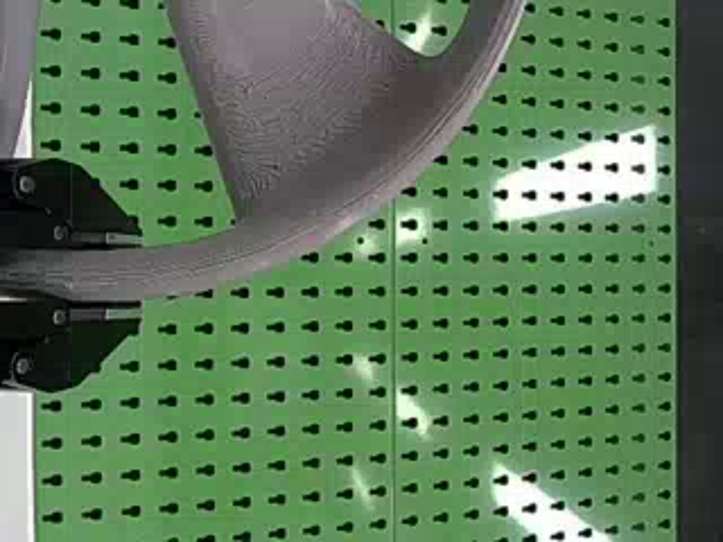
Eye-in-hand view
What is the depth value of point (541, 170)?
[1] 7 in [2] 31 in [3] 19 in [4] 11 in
[2] 31 in
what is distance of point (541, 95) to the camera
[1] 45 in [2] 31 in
[2] 31 in
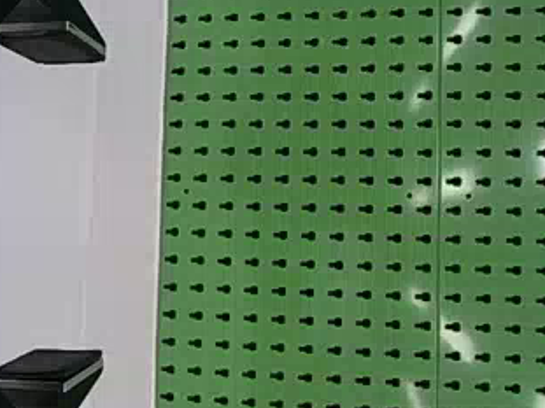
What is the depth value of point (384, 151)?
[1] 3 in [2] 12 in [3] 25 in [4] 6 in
[3] 25 in
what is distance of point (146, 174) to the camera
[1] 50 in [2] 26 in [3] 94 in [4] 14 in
[2] 26 in
